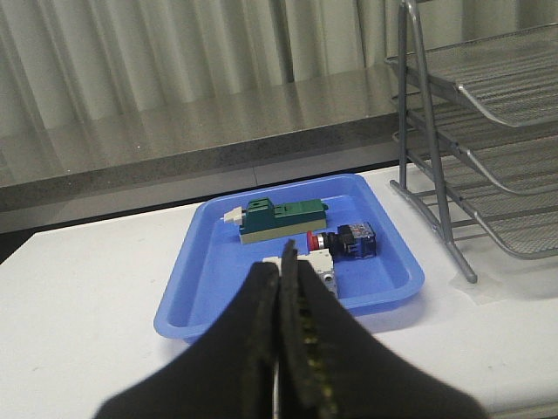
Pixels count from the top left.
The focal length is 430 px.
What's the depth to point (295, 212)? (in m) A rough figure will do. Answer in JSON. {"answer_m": 0.58}
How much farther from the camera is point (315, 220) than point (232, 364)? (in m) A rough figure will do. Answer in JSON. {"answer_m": 0.50}
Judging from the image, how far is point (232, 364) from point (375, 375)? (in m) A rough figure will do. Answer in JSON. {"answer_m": 0.02}
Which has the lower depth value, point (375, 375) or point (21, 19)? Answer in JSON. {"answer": "point (375, 375)"}
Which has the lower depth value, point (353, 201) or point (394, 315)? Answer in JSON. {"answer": "point (394, 315)"}
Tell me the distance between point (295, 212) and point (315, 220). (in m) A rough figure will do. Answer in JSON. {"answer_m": 0.03}
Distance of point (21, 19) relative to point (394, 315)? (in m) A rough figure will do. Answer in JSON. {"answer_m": 1.28}
